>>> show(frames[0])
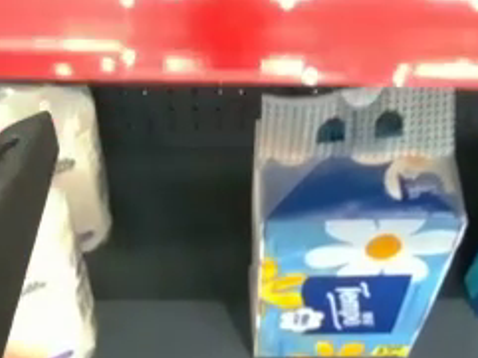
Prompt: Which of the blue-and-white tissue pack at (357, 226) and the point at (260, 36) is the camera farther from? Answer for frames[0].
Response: The blue-and-white tissue pack at (357, 226)

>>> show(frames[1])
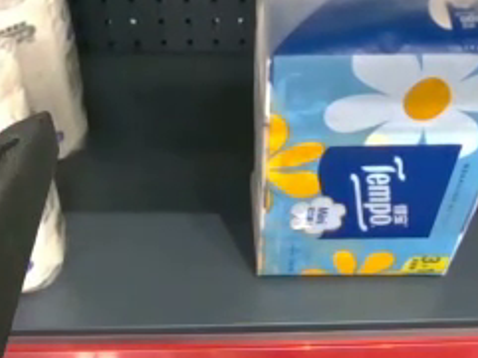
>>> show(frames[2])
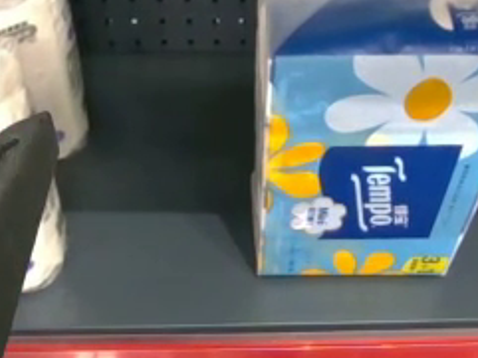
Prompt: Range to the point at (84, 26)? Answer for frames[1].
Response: Approximately 0.597 m

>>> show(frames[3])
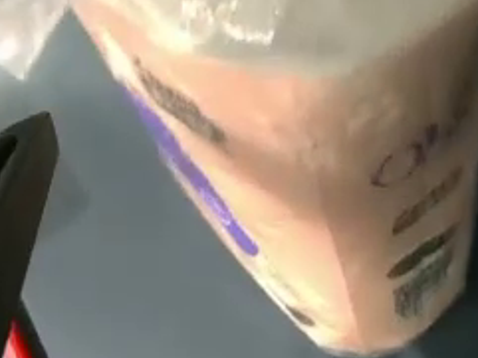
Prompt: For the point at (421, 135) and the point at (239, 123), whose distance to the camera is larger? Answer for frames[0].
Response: The point at (239, 123)

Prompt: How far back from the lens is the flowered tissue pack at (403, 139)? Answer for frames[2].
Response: Approximately 0.354 m

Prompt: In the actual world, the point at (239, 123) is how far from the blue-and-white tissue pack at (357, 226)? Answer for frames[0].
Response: Approximately 0.306 m

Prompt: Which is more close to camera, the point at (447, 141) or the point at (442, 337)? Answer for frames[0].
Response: The point at (447, 141)

